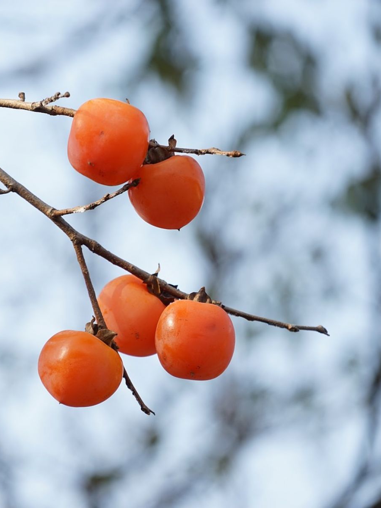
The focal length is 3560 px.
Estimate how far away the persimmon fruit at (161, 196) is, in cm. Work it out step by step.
Opposite edges: (127, 192), (205, 192)
Real size ≈ 5.5 cm
Size in pixels = 205 - 127 = 78 px
Distance = focal length × real size / size in pixels = 3560 × 5.5 / 78 = 251.0 cm
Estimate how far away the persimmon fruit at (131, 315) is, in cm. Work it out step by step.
Opposite edges: (132, 275), (132, 356)
Real size ≈ 5.8 cm
Size in pixels = 356 - 275 = 81 px
Distance = focal length × real size / size in pixels = 3560 × 5.8 / 81 = 254.9 cm
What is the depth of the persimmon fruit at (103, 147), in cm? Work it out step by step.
Opposite edges: (107, 98), (107, 185)
Real size ≈ 6.1 cm
Size in pixels = 185 - 98 = 87 px
Distance = focal length × real size / size in pixels = 3560 × 6.1 / 87 = 249.6 cm
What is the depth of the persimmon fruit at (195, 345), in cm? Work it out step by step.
Opposite edges: (195, 301), (195, 380)
Real size ≈ 5.6 cm
Size in pixels = 380 - 301 = 79 px
Distance = focal length × real size / size in pixels = 3560 × 5.6 / 79 = 252.4 cm
